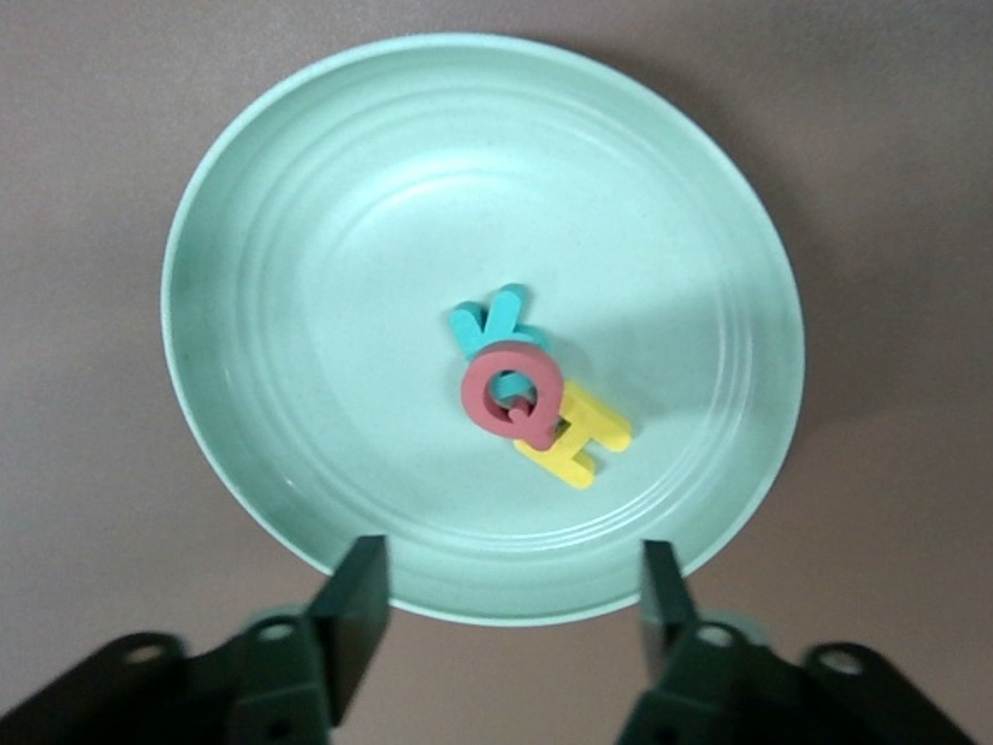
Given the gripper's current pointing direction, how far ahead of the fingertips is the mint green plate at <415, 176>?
Estimated 52 mm.
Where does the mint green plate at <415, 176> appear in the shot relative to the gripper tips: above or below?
The mint green plate at <415, 176> appears above the gripper tips in the shot.
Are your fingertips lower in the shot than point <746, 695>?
No.
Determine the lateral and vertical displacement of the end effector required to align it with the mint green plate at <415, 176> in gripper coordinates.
Go 33 mm to the left and 109 mm up.
